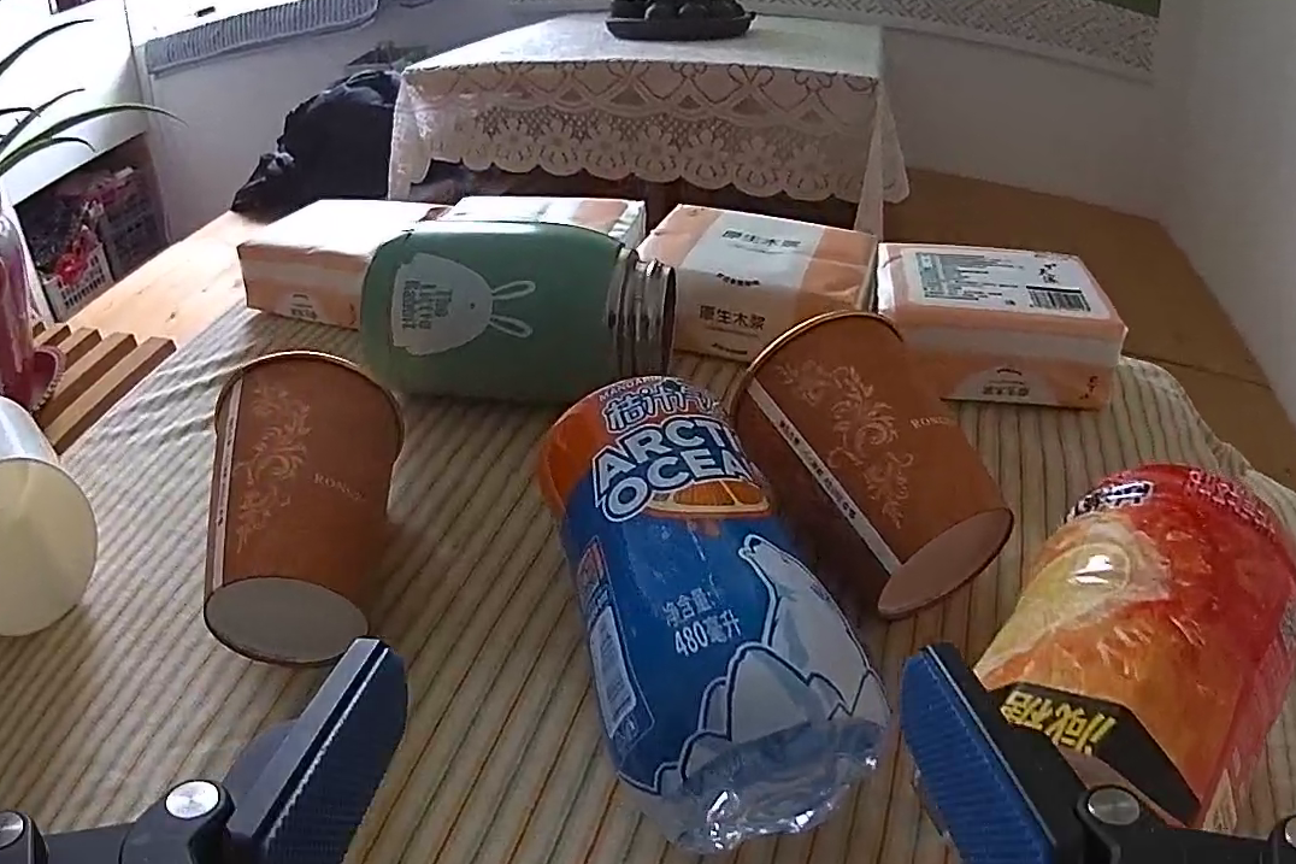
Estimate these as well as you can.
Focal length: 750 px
From the camera's view, does putting your hand on the right side of the orange cup and pushing move the orange cup toward the blue bottle at (707,627)?
A: no
B: yes
Answer:
A
Which direction, left or right, would the blue bottle at (707,627) need to go to end up on the other side of the orange cup as seen by the camera?
A: right
B: left
Answer:
B
